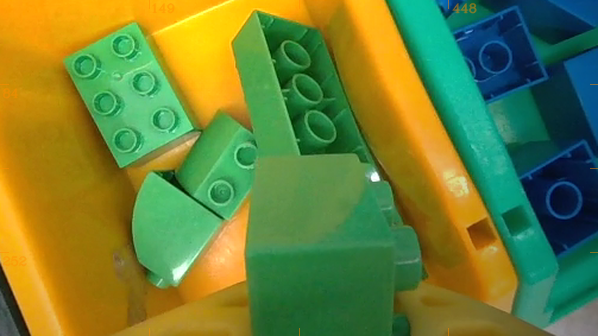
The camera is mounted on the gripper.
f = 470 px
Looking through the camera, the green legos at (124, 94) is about 17.5cm away.
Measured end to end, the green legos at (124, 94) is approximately 4.7cm.
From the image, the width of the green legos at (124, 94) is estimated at 3.1cm.
